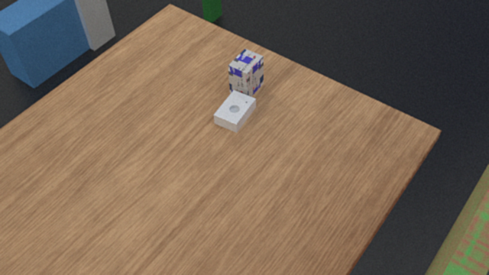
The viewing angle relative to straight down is 40°.
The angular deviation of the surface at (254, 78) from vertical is 0°.
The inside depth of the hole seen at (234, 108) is 0.9 centimetres.
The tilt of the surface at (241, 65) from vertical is 89°.
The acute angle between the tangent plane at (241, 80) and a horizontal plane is 90°.
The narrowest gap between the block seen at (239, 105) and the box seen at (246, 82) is 0.8 centimetres.
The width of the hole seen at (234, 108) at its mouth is 2.4 centimetres.
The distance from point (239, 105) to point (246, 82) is 5.5 centimetres.
